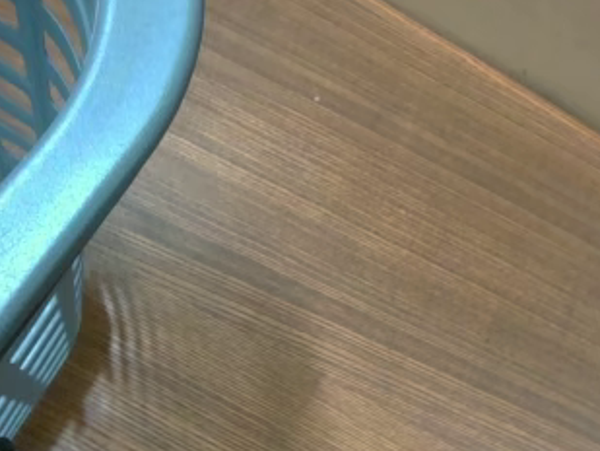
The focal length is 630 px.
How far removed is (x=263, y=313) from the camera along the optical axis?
39.3cm

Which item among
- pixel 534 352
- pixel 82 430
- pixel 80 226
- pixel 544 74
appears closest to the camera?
pixel 80 226

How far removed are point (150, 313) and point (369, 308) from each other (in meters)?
0.137

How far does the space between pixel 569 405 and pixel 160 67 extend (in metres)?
0.391

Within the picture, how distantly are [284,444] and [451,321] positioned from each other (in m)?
0.136

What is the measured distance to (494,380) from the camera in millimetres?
406

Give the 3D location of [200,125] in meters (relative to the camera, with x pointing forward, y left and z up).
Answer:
(0.430, 0.065, 0.067)

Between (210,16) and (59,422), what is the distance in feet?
0.948

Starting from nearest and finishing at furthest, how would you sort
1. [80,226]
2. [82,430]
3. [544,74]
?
[80,226], [82,430], [544,74]

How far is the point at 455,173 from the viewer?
45.6cm

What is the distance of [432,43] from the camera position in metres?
0.494

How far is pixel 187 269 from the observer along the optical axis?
39.4cm

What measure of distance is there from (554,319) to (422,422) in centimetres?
12.5

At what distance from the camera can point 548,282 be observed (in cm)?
43.9

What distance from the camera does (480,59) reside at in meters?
0.497

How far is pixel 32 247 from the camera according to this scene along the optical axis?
0.334 ft

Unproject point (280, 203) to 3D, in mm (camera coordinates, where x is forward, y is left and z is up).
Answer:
(422, 12, 14)

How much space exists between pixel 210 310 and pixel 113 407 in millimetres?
77

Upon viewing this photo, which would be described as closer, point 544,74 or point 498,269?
point 498,269

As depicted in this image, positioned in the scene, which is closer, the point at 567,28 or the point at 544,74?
the point at 567,28

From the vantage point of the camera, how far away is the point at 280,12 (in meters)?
0.476

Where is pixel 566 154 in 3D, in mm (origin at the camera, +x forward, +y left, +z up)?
(481, -208, 55)
